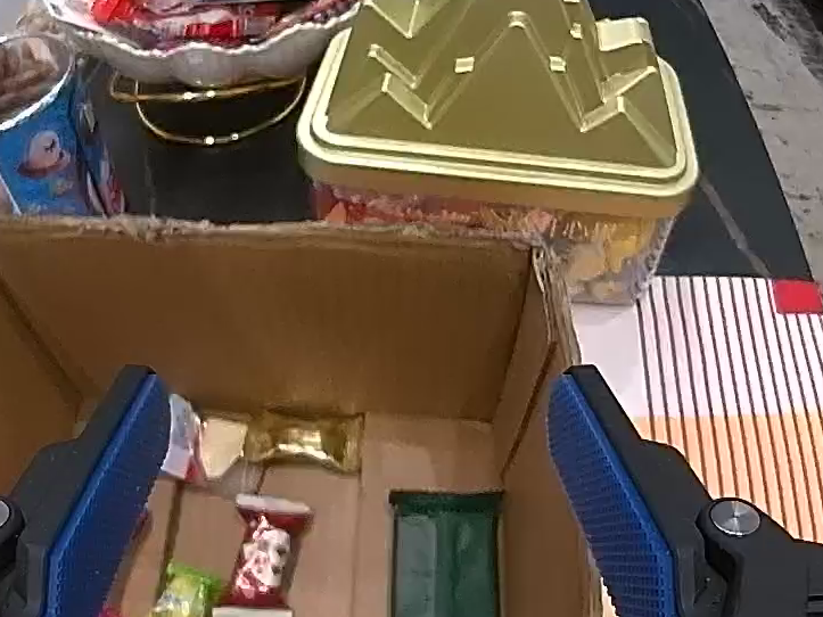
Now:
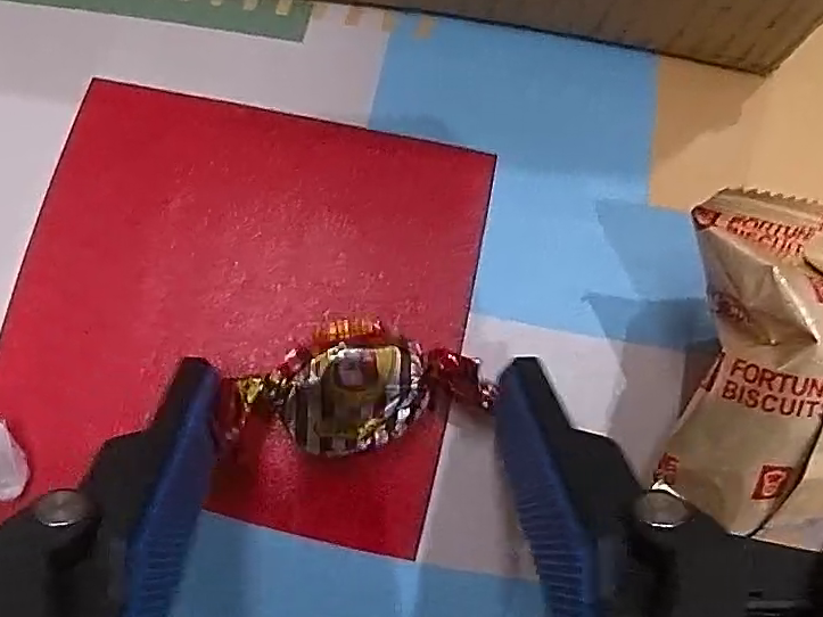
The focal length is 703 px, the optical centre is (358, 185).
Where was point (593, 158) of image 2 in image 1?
out of view
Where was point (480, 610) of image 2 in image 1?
out of view
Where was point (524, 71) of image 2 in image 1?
out of view
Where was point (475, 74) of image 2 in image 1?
out of view
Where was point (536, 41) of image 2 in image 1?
out of view
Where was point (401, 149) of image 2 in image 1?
out of view
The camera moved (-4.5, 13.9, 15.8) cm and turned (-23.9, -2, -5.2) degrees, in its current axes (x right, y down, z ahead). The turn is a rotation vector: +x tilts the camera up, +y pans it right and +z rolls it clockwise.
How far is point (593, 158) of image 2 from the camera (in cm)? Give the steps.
In image 1: out of view, so can't triangulate
Depth ≈ 15.0 cm
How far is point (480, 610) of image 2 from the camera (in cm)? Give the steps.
In image 1: out of view, so can't triangulate
Depth ≈ 11.6 cm
